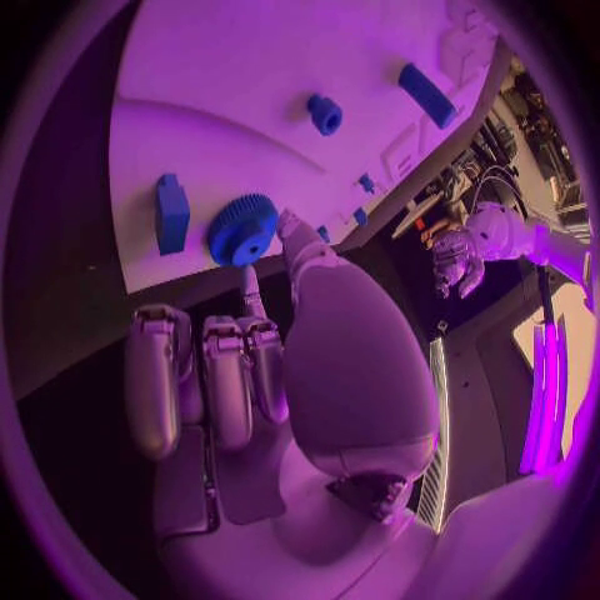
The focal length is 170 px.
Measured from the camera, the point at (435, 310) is 220.2 cm away.
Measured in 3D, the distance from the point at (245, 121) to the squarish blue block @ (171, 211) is 4.2 cm.
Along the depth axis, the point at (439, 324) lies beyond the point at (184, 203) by 210.2 cm.
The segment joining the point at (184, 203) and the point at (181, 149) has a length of 2.1 cm.
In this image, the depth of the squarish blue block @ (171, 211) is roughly 5.1 cm.
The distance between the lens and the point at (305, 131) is 7.4 cm.
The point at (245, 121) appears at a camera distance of 5.4 cm.
